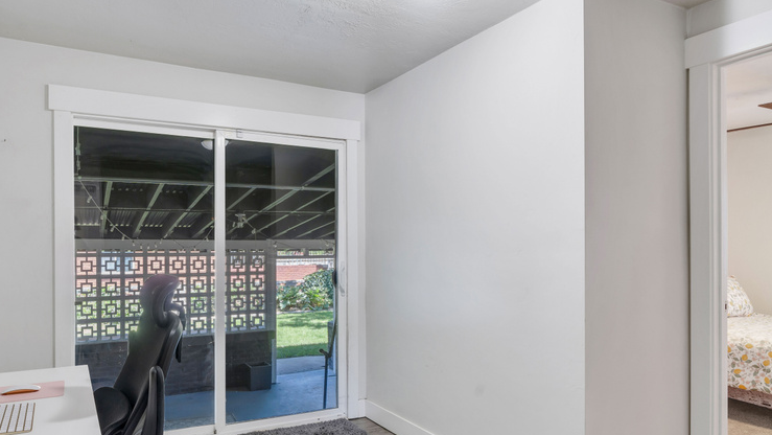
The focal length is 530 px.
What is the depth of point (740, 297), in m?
4.969
